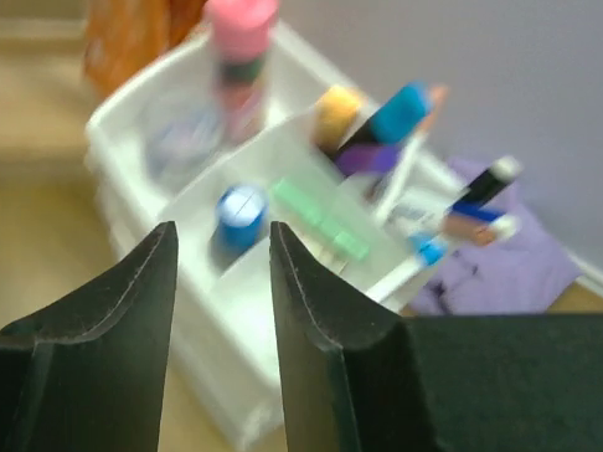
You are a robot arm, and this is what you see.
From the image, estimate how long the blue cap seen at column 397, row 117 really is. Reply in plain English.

Lengthwise, the blue cap seen at column 397, row 117 comes in at around 46 millimeters.

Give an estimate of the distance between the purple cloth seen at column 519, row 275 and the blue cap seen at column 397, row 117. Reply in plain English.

A straight line from the purple cloth seen at column 519, row 275 to the blue cap seen at column 397, row 117 would be 342 millimeters long.

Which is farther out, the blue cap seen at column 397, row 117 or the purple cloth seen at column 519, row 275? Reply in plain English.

Between the purple cloth seen at column 519, row 275 and the blue cap seen at column 397, row 117, the one that lies farther from the camera is the purple cloth.

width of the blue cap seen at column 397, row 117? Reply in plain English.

The blue cap seen at column 397, row 117 has a width of 23 millimeters.

